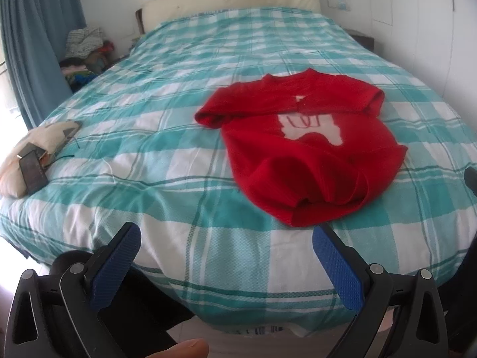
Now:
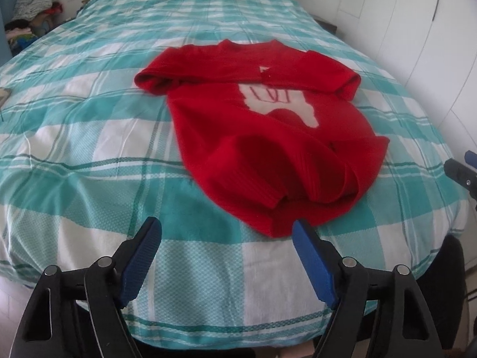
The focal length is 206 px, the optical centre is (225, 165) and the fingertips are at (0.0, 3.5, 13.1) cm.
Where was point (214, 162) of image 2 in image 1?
[254, 177]
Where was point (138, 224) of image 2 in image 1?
[200, 218]
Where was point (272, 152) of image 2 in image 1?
[297, 168]
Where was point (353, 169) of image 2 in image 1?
[366, 176]
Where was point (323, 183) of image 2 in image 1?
[338, 188]
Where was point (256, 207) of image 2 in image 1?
[283, 206]
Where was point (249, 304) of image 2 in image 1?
[272, 274]
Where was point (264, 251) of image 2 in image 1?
[286, 236]
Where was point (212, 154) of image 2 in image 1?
[254, 172]
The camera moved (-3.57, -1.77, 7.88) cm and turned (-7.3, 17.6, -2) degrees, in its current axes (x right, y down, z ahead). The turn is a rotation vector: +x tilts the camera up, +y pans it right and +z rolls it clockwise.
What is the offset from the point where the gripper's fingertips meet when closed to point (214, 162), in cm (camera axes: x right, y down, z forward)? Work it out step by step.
In image 1: (254, 177)
Lens distortion: small
Without the rotation = (254, 177) rotated by (7.3, -17.6, 2) degrees = (190, 150)
Shift in x = 190 - 214 = -24 px
Pixels from centre = 190 - 225 = -35 px
Depth = (focal length · move right - pixels from centre · move ahead) / shift = (206 · (-3.57) - (-35) · 7.88) / (-24) = (-735.42 - (-275.8)) / (-24) = -459.62 / (-24) = 19.2 cm
Right of the camera = (x - centre x) · depth / focal length = (214 - 225) · 19.2 / 206 = -1.0 cm
Down from the camera = (y - centre y) · depth / focal length = (162 - 165) · 19.2 / 206 = -0.3 cm
From the fingertips = (right, down, depth) - fingertips = (-1.0, -0.3, 19.2) - (0.0, 3.5, 13.1) = (-1.0, -3.8, 6.1) cm
If I closed now, would that point be between the fingertips? no
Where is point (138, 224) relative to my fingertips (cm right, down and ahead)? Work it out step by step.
In image 1: (200, 218)
Lens distortion: too large to triangulate
Depth ≈ 16.3 cm
Right of the camera ≈ -7.5 cm
Down from the camera ≈ 5.1 cm
From the fingertips = (right, down, depth) - fingertips = (-7.5, 5.1, 16.3) - (0.0, 3.5, 13.1) = (-7.5, 1.6, 3.2) cm
If I closed now, would that point be between the fingertips? no
